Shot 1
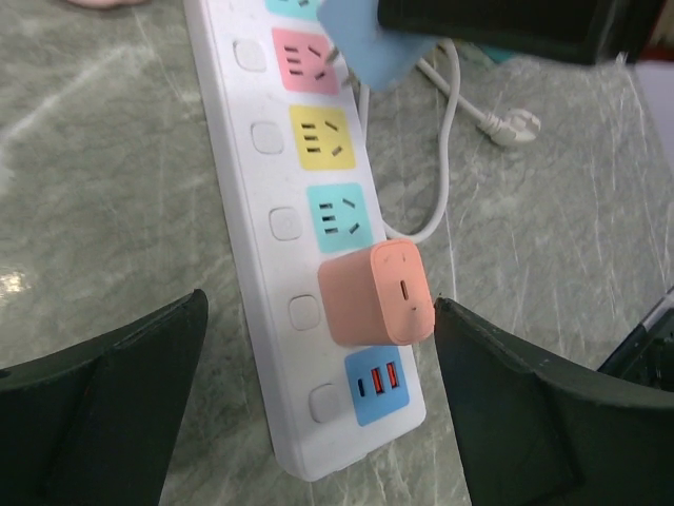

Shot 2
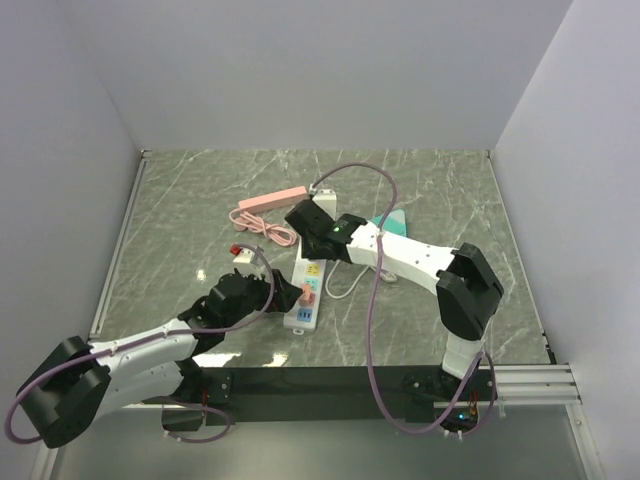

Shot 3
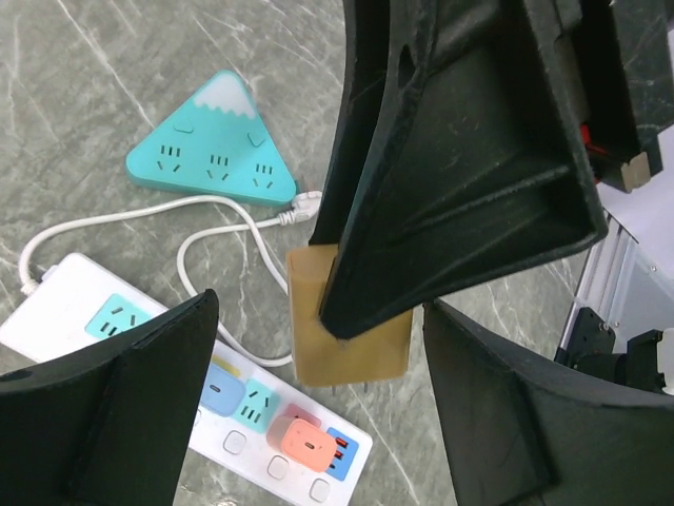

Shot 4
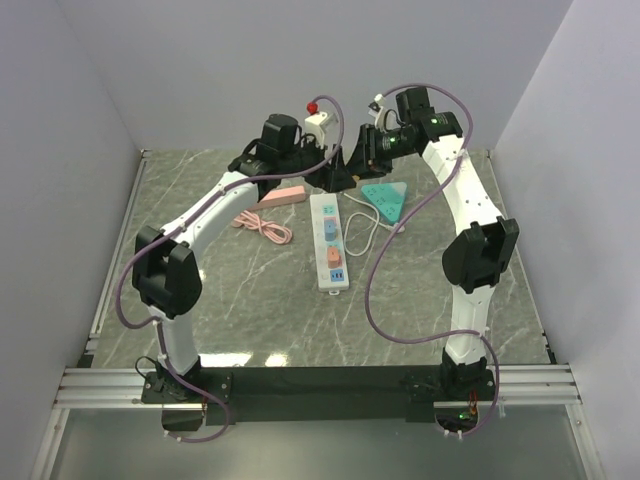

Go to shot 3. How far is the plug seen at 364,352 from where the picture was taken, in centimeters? Close to 13.9 cm.
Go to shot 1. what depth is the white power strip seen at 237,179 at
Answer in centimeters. Depth: 18.6 cm.
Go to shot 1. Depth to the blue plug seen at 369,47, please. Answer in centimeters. It's roughly 15.6 cm from the lens.
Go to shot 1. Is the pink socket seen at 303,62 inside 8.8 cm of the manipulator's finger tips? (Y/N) N
